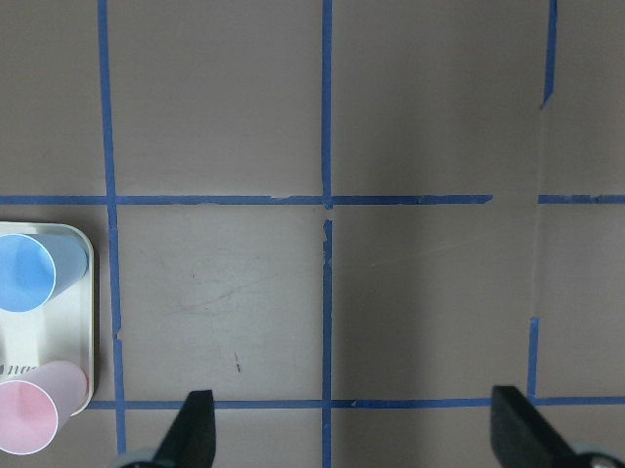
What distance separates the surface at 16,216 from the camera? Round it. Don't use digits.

Twenty inches

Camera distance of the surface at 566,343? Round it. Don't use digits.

Twenty-one inches

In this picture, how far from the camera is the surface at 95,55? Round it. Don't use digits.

Nineteen inches

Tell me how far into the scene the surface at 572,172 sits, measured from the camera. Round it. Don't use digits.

Twenty inches

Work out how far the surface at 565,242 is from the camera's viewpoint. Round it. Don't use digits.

Twenty inches

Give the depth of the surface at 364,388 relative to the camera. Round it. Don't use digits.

Twenty-one inches

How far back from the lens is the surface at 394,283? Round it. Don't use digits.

Twenty inches

